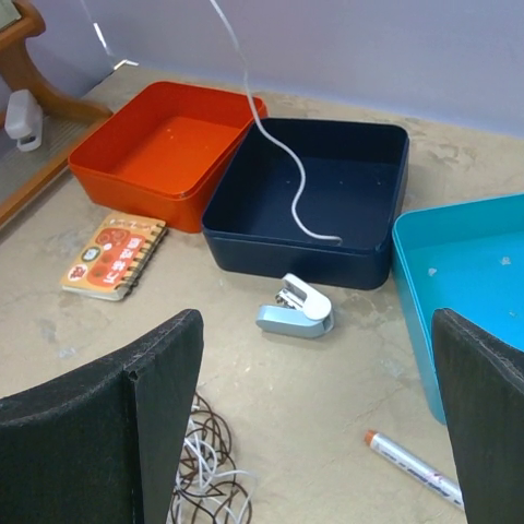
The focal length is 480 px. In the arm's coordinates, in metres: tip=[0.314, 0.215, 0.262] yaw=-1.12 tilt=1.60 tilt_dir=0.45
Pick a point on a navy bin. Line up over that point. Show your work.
Navy bin: pixel (287, 262)
Where the gripper would land: (361, 516)
Gap right in the picture ≈ -0.057 m
Gap up in the picture ≈ 0.215 m
Picture right, in the arm's axes = (cos(yaw), sin(yaw)) = (cos(-1.12), sin(-1.12)) = (0.436, -0.900)
Picture up, in the arm's axes = (-sin(yaw), cos(yaw)) = (0.900, 0.436)
Move = gap right · picture right + gap up · picture up = -0.057 · (0.436, -0.900) + 0.215 · (0.900, 0.436) = (0.169, 0.145) m
Goal = tip + move = (0.314, 0.215) + (0.169, 0.145) = (0.483, 0.360) m
Distance to move = √(0.169² + 0.145²) = 0.223 m
Lined up before the move (within 0.02 m)? 0.223 ≥ 0.02, so no
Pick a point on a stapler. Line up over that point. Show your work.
Stapler: pixel (297, 307)
Where the gripper would land: (361, 516)
Gap right in the picture ≈ -0.047 m
Gap up in the picture ≈ 0.171 m
Picture right, in the arm's axes = (cos(yaw), sin(yaw)) = (cos(-1.12), sin(-1.12)) = (0.436, -0.900)
Picture up, in the arm's axes = (-sin(yaw), cos(yaw)) = (0.900, 0.436)
Move = gap right · picture right + gap up · picture up = -0.047 · (0.436, -0.900) + 0.171 · (0.900, 0.436) = (0.133, 0.117) m
Goal = tip + move = (0.314, 0.215) + (0.133, 0.117) = (0.447, 0.332) m
Distance to move = √(0.133² + 0.117²) = 0.177 m
Lined up before the move (within 0.02 m)? 0.177 ≥ 0.02, so no
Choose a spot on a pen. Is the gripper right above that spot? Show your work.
Pen: pixel (412, 463)
Where the gripper would land: (361, 516)
Gap right in the picture ≈ 0.039 m
Gap up in the picture ≈ 0.032 m
Picture right, in the arm's axes = (cos(yaw), sin(yaw)) = (cos(-1.12), sin(-1.12)) = (0.436, -0.900)
Picture up, in the arm's axes = (-sin(yaw), cos(yaw)) = (0.900, 0.436)
Move = gap right · picture right + gap up · picture up = 0.039 · (0.436, -0.900) + 0.032 · (0.900, 0.436) = (0.046, -0.021) m
Goal = tip + move = (0.314, 0.215) + (0.046, -0.021) = (0.360, 0.194) m
Distance to move = √(0.046² + (-0.021)²) = 0.051 m
Lined up (within 0.02 m)? 0.051 ≥ 0.02, so no
